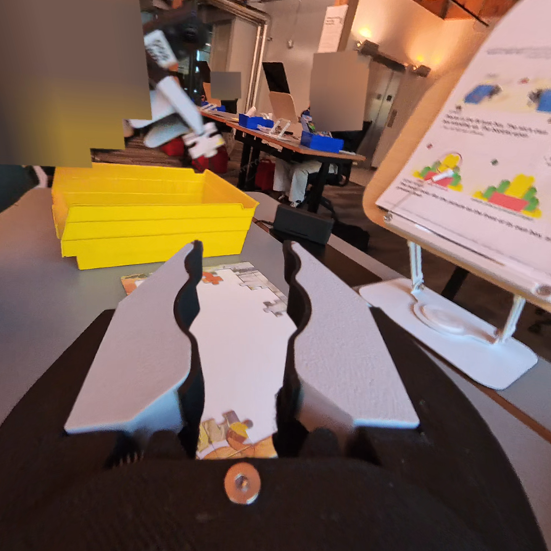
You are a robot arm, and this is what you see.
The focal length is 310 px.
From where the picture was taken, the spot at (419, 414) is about 68 millimeters away.
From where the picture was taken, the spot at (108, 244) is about 407 millimeters away.
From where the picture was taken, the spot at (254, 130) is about 2739 millimeters away.
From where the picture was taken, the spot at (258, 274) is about 511 millimeters away.
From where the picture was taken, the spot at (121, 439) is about 59 millimeters away.
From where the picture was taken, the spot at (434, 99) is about 462 millimeters away.
